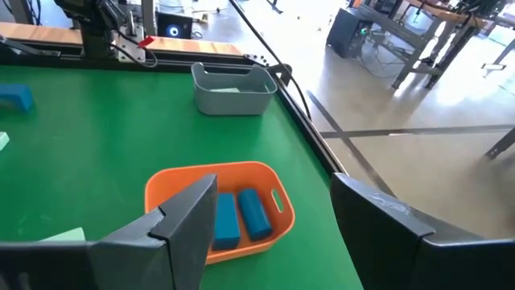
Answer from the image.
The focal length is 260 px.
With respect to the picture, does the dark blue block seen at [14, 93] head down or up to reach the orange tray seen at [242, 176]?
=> down
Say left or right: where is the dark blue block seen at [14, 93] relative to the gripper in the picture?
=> left
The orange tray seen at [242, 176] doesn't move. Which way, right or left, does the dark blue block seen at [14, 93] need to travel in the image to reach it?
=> right
